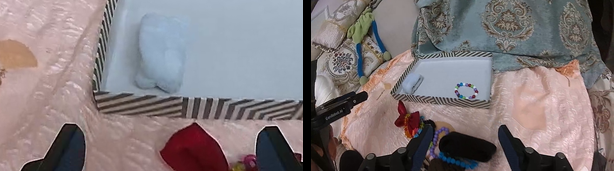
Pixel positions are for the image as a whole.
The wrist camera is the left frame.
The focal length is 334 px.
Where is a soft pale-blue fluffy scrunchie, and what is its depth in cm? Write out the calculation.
Location: (161, 52)
Opposite edges: (137, 52), (185, 55)
Size in the image = √((185 - 137)² + (55 - 52)²) = 48 px
Physical size ≈ 4.6 cm
Depth = focal length × physical size / size in the image = 334 × 4.6 / 48 = 32.0 cm
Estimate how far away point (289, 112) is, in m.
0.286
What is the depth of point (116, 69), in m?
0.336
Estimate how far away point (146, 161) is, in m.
0.267
